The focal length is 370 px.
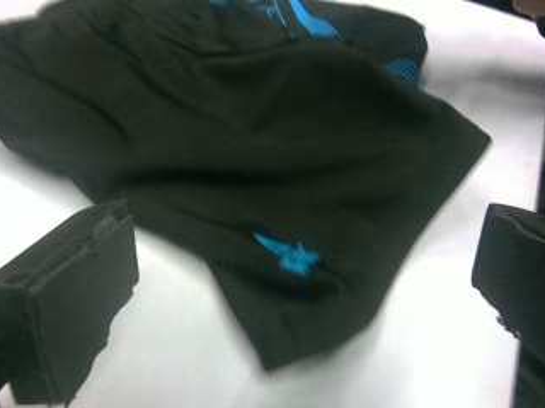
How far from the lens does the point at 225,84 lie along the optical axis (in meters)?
0.269

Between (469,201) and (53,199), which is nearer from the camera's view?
(53,199)

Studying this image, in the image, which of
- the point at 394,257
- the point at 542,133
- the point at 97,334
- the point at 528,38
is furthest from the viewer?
the point at 528,38

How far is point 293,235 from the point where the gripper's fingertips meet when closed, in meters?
0.079

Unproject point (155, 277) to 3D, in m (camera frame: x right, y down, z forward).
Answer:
(-0.055, 0.035, 0.174)

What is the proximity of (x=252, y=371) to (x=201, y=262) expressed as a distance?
0.058m

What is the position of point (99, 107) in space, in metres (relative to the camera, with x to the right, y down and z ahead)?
(-0.115, -0.064, 0.244)

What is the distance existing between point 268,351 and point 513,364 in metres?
0.112

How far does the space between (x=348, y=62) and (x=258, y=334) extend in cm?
17.5

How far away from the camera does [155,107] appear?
251 millimetres

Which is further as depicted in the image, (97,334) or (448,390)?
(448,390)

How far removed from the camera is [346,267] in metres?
0.183

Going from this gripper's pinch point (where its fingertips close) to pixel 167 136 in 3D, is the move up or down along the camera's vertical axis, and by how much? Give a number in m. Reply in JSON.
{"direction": "up", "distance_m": 0.050}

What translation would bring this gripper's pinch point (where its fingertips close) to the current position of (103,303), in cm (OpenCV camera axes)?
(-4.4, 1.3, -3.8)

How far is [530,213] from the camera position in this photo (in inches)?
3.29

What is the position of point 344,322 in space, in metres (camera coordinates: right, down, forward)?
(0.032, 0.053, 0.164)

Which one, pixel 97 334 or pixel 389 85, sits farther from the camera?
pixel 389 85

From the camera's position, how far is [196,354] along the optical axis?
153mm

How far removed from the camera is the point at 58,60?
259mm

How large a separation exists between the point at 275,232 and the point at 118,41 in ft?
0.717

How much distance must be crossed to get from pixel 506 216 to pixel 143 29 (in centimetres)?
32.9

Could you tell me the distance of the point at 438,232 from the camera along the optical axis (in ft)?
0.707

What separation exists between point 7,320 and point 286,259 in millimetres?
133

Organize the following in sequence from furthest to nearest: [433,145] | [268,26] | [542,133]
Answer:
[268,26]
[542,133]
[433,145]

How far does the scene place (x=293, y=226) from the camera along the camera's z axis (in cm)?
19.6

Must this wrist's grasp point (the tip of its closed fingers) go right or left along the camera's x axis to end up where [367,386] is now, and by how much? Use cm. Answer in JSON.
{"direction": "right", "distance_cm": 3.0}

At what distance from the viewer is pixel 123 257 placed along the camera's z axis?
0.272 feet
